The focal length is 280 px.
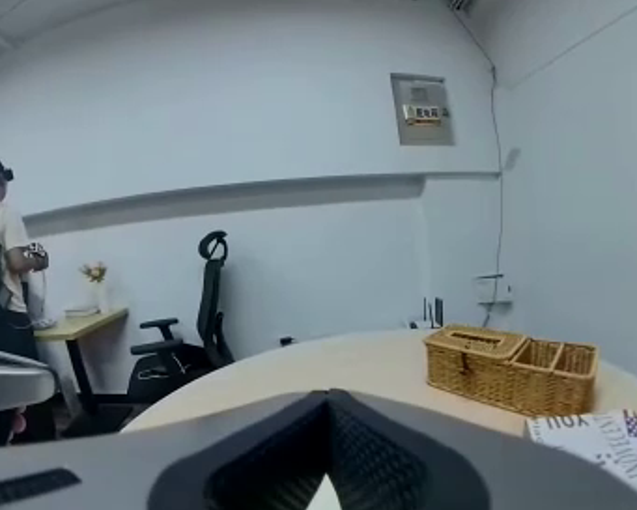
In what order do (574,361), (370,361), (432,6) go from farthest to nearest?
(432,6), (370,361), (574,361)

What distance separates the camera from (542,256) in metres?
1.60

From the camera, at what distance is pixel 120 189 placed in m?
1.63

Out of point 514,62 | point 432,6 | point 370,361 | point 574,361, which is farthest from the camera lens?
point 432,6

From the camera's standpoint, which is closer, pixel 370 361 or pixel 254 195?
pixel 370 361

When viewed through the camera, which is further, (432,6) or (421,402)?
(432,6)

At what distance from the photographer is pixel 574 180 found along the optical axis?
129.0cm

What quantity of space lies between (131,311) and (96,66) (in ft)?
6.04

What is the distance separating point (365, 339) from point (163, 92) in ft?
6.46

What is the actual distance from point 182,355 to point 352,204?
4.590 ft

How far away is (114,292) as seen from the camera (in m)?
1.78

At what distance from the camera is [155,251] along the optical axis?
70.36 inches

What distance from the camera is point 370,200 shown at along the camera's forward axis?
1.90 m

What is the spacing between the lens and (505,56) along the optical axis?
5.232 feet

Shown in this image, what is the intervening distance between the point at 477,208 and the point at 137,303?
2.55 metres

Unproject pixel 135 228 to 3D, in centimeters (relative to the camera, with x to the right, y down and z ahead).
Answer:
(-127.2, -18.0, 176.5)

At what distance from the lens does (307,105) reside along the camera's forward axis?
1.72 meters

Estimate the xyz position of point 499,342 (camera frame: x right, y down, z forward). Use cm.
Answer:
(34.6, 16.9, 47.1)

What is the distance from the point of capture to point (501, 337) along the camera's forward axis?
1.602 feet

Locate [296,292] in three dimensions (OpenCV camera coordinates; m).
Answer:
(-0.152, 0.254, 1.893)

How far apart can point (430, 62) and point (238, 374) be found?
7.602 feet

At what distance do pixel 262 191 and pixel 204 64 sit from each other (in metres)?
0.98

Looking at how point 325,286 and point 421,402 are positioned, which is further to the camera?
point 325,286
